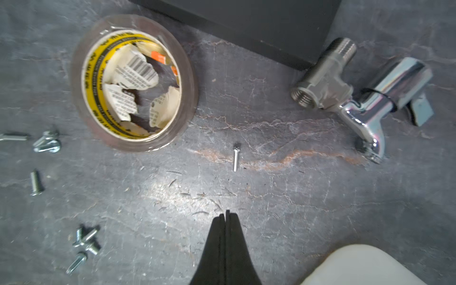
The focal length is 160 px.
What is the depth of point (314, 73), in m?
0.123
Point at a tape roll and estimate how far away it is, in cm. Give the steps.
Location: (117, 31)
Edge pixels: (84, 120), (181, 46)
Span in the image = √((181 - 84)² + (120 - 46)²) = 122 px
Actual span ≈ 9.9 cm
Distance from the camera = focal length × actual span / span in the image = 160 × 9.9 / 122 = 13.0 cm
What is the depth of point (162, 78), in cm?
14.6
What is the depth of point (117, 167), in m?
0.160
